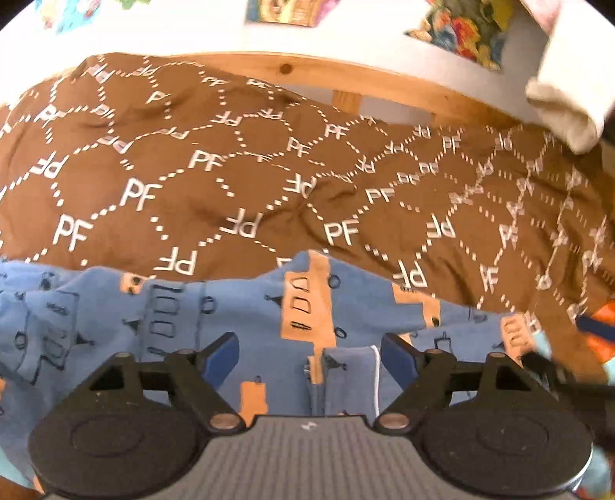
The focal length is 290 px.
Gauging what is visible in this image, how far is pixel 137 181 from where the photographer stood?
0.224m

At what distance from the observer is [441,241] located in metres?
0.262

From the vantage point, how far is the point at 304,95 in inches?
17.24

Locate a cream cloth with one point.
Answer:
(567, 95)

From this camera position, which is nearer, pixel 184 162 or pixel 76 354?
pixel 76 354

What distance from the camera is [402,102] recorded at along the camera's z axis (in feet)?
1.469

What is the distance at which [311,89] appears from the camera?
43.2cm

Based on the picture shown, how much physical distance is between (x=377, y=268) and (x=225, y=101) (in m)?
0.282

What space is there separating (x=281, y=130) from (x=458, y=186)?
10.21 inches

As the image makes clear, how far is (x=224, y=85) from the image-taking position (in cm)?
33.3

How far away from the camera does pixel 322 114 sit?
1.338ft

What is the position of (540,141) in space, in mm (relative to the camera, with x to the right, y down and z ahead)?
(397, -193, 345)

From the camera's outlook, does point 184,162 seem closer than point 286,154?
Yes

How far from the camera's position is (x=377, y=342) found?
20.3cm

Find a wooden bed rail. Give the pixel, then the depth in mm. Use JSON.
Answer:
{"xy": [385, 87], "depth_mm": 433}

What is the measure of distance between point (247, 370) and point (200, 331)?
40 millimetres

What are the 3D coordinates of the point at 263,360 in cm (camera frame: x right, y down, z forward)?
(-3.0, 7.4, 18.1)

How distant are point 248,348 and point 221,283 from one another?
0.160ft

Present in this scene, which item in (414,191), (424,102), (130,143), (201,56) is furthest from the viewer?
(424,102)
